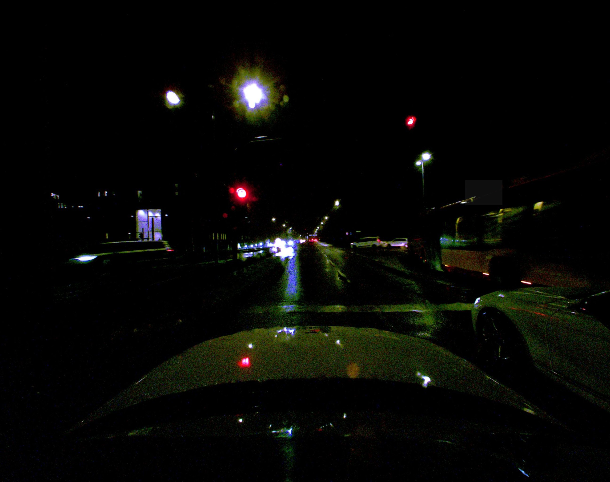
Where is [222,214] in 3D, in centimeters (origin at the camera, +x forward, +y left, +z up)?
(6200, 2365, 689)

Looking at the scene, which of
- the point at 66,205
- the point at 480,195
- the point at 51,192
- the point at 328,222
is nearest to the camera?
the point at 51,192

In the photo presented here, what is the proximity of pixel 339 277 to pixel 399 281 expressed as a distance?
2305 mm

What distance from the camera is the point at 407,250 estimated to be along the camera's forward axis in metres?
19.8

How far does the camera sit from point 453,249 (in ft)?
27.4

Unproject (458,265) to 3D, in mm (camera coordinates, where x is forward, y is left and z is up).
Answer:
(8133, -5327, -897)

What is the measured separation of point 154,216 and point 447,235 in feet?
104

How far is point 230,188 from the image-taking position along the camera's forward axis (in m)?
8.89

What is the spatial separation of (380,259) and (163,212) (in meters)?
42.2

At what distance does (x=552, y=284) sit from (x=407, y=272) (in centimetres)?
744

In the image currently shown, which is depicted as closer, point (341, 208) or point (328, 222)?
point (341, 208)

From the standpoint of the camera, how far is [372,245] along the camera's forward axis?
1329 inches

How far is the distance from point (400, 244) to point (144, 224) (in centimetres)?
3498

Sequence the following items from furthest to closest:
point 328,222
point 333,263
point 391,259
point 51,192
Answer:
point 328,222 → point 391,259 → point 333,263 → point 51,192

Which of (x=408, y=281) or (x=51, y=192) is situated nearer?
(x=51, y=192)

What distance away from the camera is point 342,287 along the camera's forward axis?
734cm

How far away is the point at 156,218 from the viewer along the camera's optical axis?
28710 millimetres

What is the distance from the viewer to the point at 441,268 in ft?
30.9

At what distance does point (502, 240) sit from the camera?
20.1ft

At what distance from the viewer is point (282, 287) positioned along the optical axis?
7588 millimetres

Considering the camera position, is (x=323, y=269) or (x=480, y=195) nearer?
(x=480, y=195)

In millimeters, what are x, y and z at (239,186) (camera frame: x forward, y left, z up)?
(8920, 2728, 2068)

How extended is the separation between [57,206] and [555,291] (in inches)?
240
